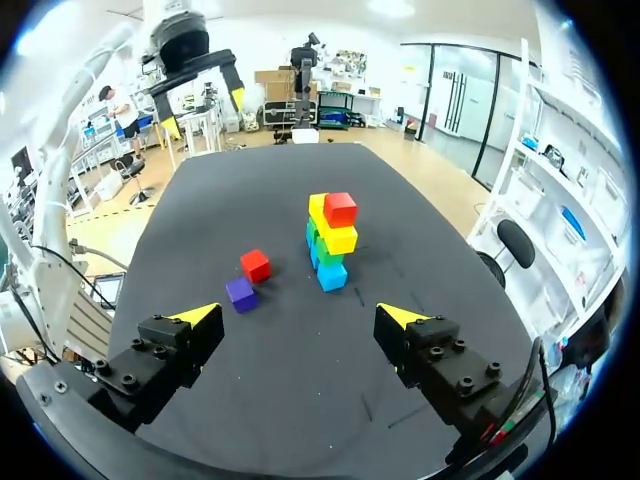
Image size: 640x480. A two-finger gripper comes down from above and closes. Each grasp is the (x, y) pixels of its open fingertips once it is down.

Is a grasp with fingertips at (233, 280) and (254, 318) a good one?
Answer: Yes

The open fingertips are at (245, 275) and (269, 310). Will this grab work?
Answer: No

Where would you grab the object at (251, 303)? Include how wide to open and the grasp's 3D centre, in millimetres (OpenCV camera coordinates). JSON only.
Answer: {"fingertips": [[225, 305], [260, 291]], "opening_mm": 51, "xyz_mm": [-82, 86, 258]}

